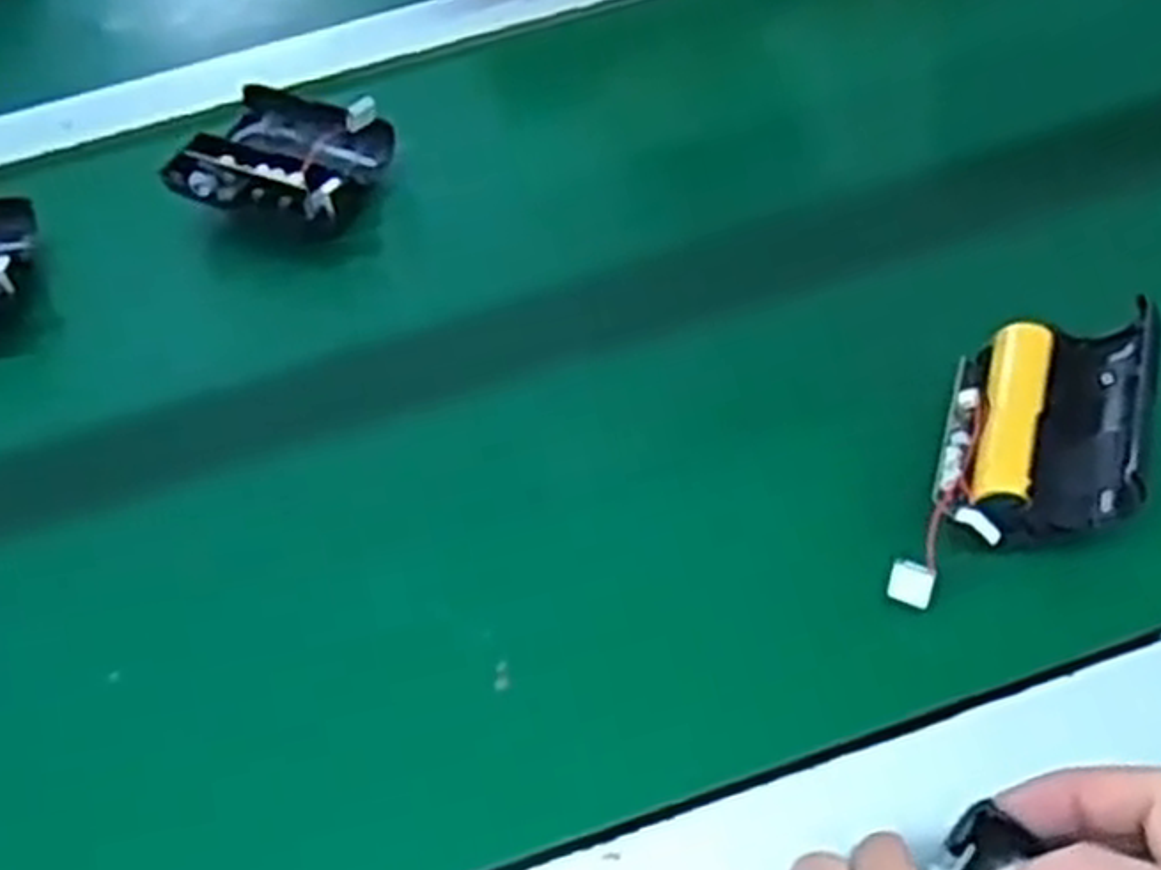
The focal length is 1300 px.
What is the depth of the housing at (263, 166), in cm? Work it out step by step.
Edges: (192, 136), (386, 174)
Actual size ≈ 8.6 cm
Size in the image = √((386 − 192)² + (174 − 136)²) = 198 px
Distance = focal length × actual size ÷ size in the image = 1300 × 8.6 ÷ 198 = 56.5 cm
